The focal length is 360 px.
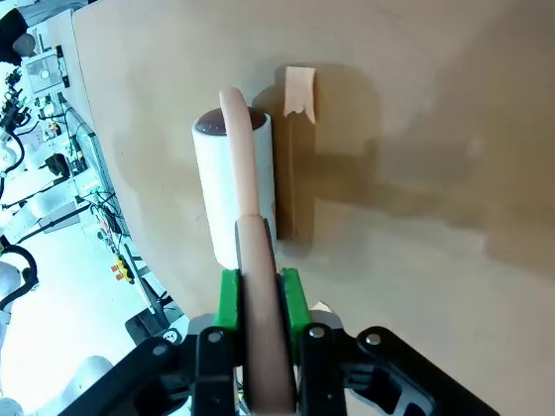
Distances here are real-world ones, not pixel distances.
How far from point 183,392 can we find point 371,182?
0.123m

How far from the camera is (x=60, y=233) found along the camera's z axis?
2777mm

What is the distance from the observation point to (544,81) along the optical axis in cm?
8.7

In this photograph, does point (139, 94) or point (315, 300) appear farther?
point (139, 94)

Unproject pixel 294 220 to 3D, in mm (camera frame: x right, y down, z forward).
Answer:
(11, 8, 235)

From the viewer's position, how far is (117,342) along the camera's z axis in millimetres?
3083

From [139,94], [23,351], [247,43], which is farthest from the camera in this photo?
[23,351]

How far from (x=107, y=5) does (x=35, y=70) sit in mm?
1728

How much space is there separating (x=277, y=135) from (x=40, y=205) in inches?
67.95

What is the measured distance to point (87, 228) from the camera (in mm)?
2855

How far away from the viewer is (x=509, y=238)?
0.392 ft

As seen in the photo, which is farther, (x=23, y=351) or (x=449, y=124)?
(x=23, y=351)

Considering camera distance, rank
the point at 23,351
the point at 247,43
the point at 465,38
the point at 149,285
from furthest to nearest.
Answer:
the point at 23,351 → the point at 149,285 → the point at 247,43 → the point at 465,38

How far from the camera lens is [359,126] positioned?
161 mm

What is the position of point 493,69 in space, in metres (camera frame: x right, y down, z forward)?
(0.074, -0.047, 0.101)

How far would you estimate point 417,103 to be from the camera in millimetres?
131

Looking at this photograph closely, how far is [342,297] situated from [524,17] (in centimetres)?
18.9

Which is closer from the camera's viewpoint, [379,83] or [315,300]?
[379,83]

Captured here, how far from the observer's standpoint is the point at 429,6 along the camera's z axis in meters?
0.108

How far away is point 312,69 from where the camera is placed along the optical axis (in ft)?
0.549

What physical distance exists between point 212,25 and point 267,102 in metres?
0.070

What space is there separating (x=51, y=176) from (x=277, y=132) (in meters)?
2.769

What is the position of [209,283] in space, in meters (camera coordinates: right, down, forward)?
(-0.087, 0.097, 0.449)
